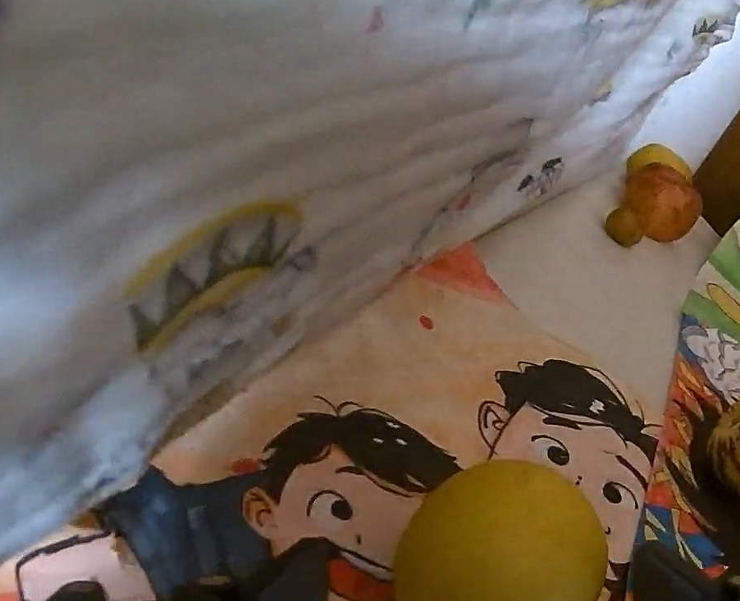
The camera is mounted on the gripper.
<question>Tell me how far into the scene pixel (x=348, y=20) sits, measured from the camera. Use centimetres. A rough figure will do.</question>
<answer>8 cm</answer>
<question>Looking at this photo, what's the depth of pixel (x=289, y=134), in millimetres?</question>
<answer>87 mm</answer>
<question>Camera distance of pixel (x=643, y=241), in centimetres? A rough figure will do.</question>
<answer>44 cm</answer>
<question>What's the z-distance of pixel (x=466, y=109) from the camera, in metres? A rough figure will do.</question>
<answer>0.13 m</answer>
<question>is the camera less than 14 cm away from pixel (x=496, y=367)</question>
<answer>No</answer>
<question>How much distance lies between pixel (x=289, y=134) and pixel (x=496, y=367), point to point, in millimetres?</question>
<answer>188 mm</answer>
